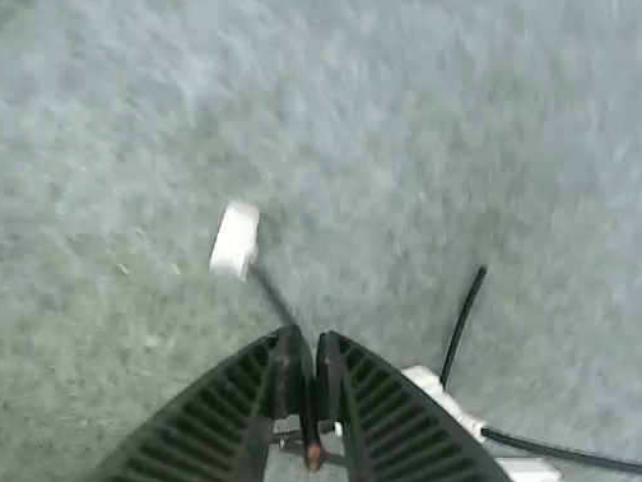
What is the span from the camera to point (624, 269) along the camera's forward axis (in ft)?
1.12

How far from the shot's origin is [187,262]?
0.27 metres

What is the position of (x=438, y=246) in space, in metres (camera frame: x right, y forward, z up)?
(0.063, 0.306, -0.003)

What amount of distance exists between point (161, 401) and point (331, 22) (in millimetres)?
197

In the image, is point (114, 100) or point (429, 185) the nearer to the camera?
point (114, 100)

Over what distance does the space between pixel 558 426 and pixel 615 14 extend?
0.24 meters

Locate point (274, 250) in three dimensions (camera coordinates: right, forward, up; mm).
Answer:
(-23, 282, -5)

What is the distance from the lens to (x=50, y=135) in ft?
0.82

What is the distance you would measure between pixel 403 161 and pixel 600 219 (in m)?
0.13

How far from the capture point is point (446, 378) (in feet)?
1.03

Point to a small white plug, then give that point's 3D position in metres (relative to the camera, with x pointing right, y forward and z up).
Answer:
[237,240], at (-0.040, 0.276, 0.000)

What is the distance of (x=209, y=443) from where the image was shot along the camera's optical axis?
0.09 meters

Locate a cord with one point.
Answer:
(533,471)

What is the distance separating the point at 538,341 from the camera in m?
0.33

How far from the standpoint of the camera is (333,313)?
0.962 ft

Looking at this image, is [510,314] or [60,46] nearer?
[60,46]

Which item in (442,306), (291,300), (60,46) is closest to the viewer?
(60,46)

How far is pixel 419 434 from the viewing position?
96 mm

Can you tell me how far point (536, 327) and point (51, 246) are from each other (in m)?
0.26
